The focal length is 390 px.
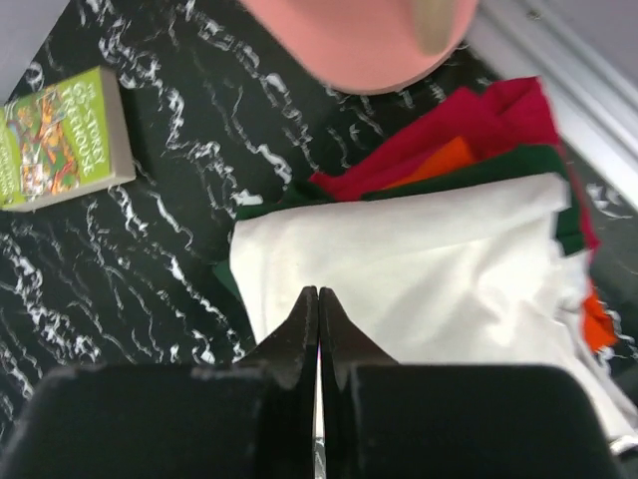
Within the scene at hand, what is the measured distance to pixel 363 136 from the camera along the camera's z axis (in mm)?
385

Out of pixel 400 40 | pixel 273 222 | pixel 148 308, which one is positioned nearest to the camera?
pixel 273 222

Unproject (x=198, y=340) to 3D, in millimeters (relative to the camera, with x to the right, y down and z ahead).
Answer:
(-147, 115, 462)

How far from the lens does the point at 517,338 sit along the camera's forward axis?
0.25 meters

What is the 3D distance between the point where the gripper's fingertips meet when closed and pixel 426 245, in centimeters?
11.5

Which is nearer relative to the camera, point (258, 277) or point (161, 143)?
point (258, 277)

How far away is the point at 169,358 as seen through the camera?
477 mm

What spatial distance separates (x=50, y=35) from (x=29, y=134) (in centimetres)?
13.2

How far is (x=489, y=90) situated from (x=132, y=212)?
1.364ft

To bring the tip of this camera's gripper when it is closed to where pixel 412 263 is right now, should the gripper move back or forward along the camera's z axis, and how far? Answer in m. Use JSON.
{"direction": "forward", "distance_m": 0.106}

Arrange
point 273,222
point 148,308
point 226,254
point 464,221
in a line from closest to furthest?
point 464,221 → point 273,222 → point 226,254 → point 148,308

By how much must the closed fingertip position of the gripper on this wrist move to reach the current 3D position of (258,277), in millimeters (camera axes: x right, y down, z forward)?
(-44, 5, 131)

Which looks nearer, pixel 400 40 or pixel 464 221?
pixel 464 221

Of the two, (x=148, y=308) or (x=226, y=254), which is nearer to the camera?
(x=226, y=254)

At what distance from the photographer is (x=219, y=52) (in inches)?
16.76

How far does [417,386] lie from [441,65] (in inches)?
15.15

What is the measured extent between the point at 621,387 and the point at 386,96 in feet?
1.10

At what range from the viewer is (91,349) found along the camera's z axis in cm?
51.5

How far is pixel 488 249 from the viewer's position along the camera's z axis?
24.7cm

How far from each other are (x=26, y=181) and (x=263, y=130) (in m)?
0.32

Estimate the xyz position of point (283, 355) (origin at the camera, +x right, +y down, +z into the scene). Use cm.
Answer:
(-0.8, 2.4, 8.2)

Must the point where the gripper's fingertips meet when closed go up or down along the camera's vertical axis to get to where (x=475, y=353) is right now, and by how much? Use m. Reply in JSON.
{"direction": "down", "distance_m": 0.054}

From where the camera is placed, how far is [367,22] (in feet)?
1.13

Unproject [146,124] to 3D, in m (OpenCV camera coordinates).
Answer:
(-0.211, -0.142, 0.461)

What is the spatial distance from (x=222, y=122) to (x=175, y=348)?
27.4 centimetres

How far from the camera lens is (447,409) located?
1.24 inches

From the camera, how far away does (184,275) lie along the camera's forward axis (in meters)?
0.46
